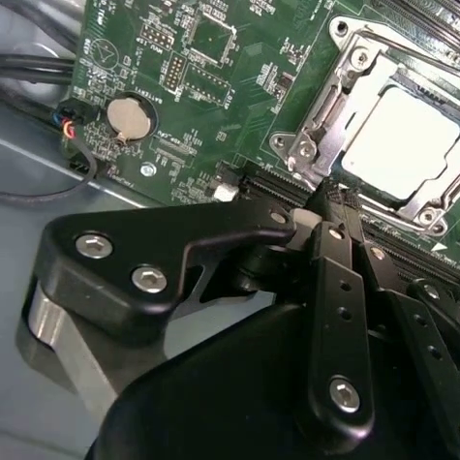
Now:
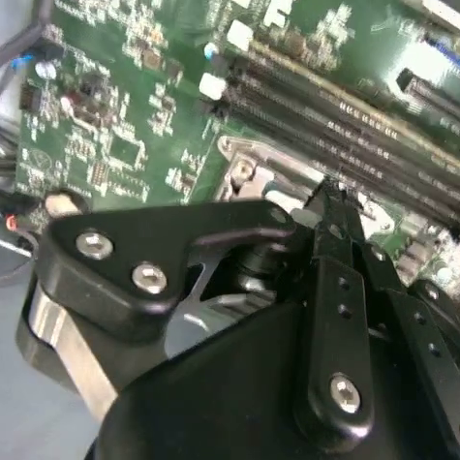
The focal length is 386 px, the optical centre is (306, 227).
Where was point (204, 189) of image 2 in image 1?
[303, 92]
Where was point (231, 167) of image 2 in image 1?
[345, 57]
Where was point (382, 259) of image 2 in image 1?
on the gripper
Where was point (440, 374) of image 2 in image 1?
on the gripper
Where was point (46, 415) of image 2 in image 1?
hidden
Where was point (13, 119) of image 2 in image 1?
[71, 7]
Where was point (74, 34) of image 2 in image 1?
out of view
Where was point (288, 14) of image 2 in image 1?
out of view
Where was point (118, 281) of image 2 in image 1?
on the gripper
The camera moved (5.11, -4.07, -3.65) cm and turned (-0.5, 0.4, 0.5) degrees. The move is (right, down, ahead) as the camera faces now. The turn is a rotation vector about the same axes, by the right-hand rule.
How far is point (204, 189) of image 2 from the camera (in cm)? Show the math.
Match in image 1: (303, 92)
Lens distortion: small
With the camera's turn undone = (303, 92) rotated by (0.5, -0.4, -0.5) degrees = (299, 88)
Shift in y = 88 - 189 = -101 px
Pixels from centre = 88 - 227 = -139 px
Depth = (focal length * move down - pixels from centre * move ahead) / shift = (386 * (-4.07) - (-139) * (-3.65)) / (-101) = (-1571.02 - 507.35) / (-101) = -2078.37 / (-101) = 20.6 cm
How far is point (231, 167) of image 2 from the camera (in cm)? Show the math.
Match in image 1: (345, 57)
Lens distortion: small
With the camera's turn undone = (345, 57) rotated by (0.5, -0.4, -0.5) degrees = (341, 53)
Shift in y = 53 - 167 = -114 px
Pixels from centre = 53 - 227 = -174 px
Depth = (focal length * move down - pixels from centre * move ahead) / shift = (386 * (-4.07) - (-174) * (-3.65)) / (-114) = (-1571.02 - 635.1) / (-114) = -2206.12 / (-114) = 19.4 cm
